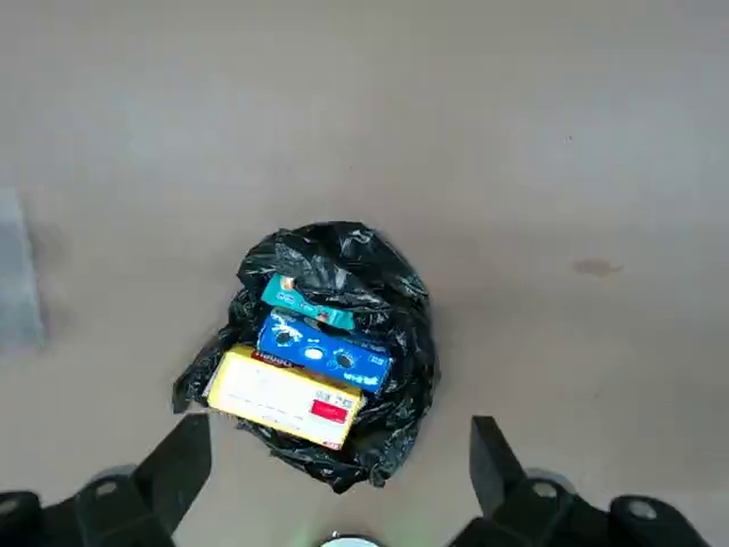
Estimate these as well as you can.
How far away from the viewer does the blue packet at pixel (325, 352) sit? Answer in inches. 23 inches
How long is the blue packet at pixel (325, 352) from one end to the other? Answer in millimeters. 177 millimeters
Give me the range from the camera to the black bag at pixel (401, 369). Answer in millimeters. 637 millimeters
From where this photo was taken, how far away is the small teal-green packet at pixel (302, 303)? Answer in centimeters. 56 centimeters
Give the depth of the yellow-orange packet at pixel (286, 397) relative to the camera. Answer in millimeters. 629 millimeters
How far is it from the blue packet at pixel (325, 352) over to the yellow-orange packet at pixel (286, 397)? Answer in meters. 0.10 meters
